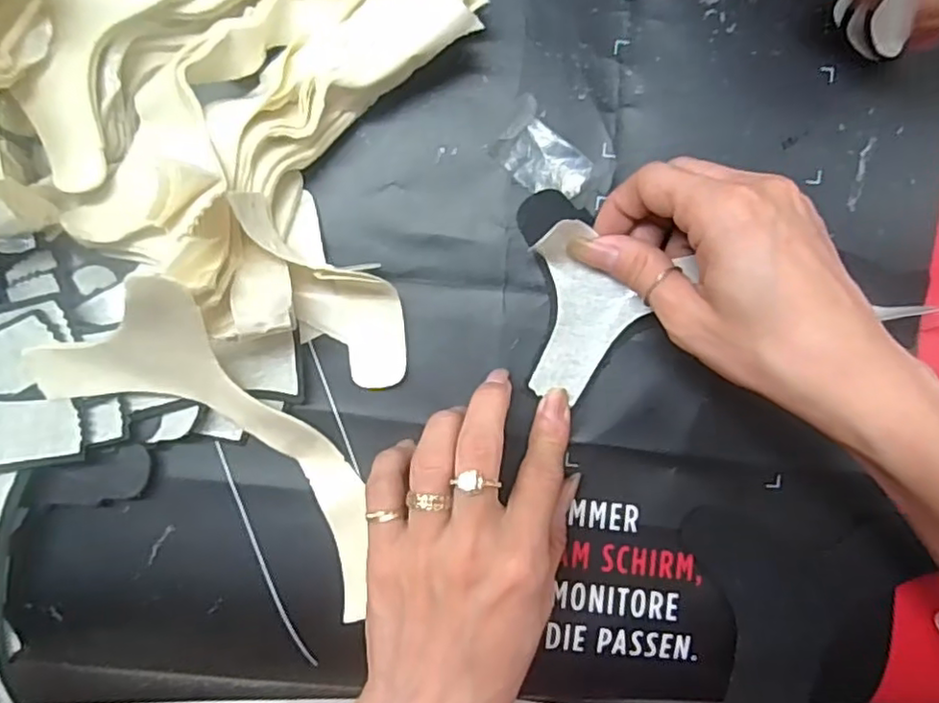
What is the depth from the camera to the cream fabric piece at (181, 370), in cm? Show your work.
Opposite edges: (27, 354), (365, 610)
Actual size across the view ≈ 17.3 cm
Size in pixels = √((365 - 27)² + (610 - 354)²) = 424 px
Focal length ≈ 650 px
Distance from the camera = focal length · actual size / size in pixels = 650 · 17.3 / 424 = 26.5 cm
